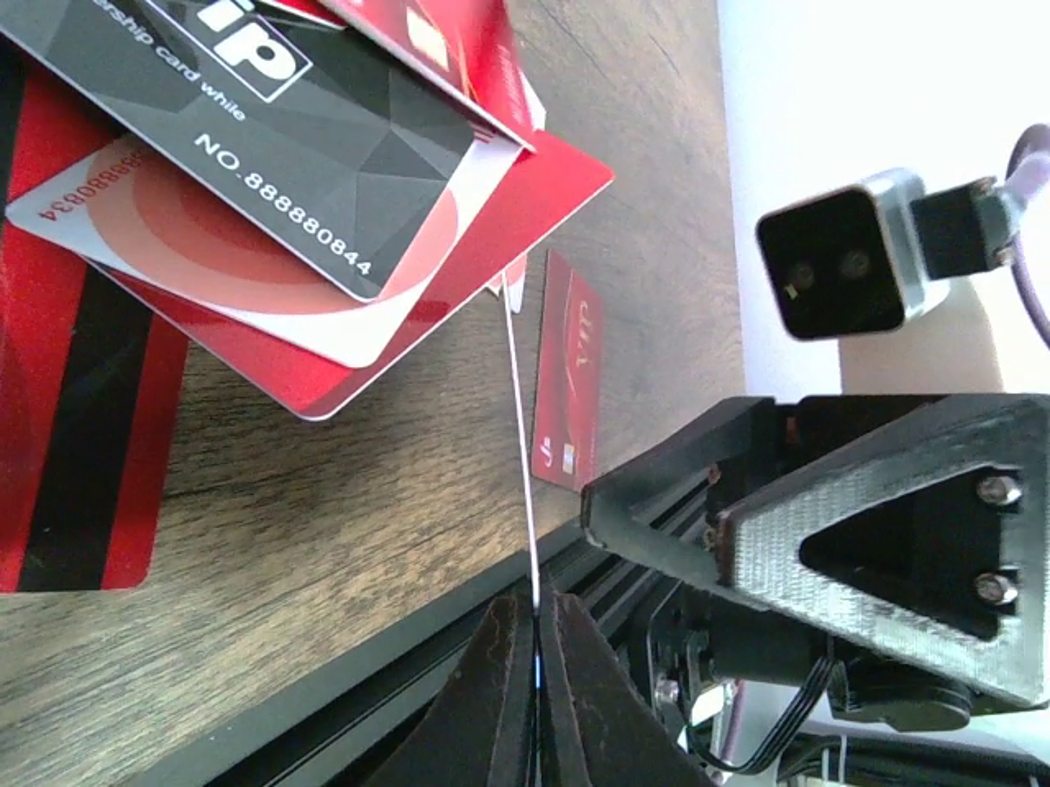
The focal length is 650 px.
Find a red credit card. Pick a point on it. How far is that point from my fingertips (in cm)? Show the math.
Where the fingertips would meet: at (535, 633), depth ≈ 9.5 cm
Red credit card: at (575, 320), depth ≈ 25.5 cm
Forward = object depth - fingertip depth = 25.5 - 9.5 = 16.0 cm
Right of the fingertips ≈ 1.6 cm
Down from the fingertips ≈ -6.6 cm
Straight-line distance = √(forward² + right² + down²) = √(16.0² + 1.6² + (-6.6)²) = 17.4 cm
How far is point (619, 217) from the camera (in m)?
0.311
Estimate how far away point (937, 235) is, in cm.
16.9
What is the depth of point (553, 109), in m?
0.250
